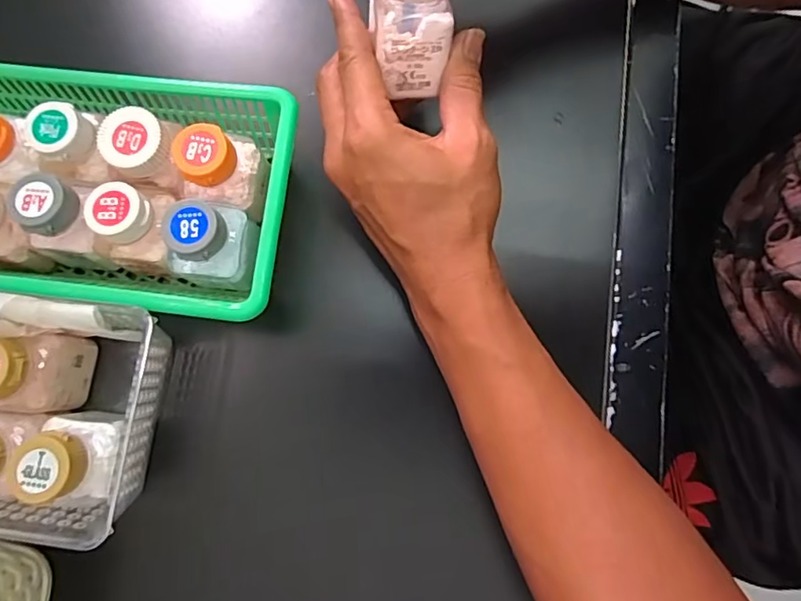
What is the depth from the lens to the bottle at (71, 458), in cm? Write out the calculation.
Edges: (7, 463), (116, 463)
Real size parallel to the image plane ≈ 5.6 cm
Size in pixels = 116 - 7 = 109 px
Focal length ≈ 540 px
Depth = focal length * real size / size in pixels = 540 * 5.6 / 109 = 27.7 cm
